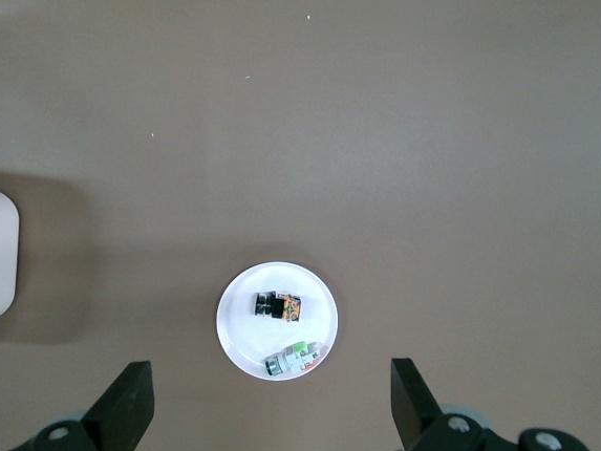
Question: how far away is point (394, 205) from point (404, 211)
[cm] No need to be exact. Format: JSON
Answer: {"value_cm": 2}

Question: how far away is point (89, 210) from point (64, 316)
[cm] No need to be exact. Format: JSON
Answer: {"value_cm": 17}

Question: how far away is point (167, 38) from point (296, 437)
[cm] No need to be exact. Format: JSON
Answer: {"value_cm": 65}

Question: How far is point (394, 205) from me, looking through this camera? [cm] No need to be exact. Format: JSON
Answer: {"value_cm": 63}

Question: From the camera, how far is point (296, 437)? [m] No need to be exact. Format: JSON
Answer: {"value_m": 0.65}

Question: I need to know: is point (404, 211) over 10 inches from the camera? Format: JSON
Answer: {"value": true}

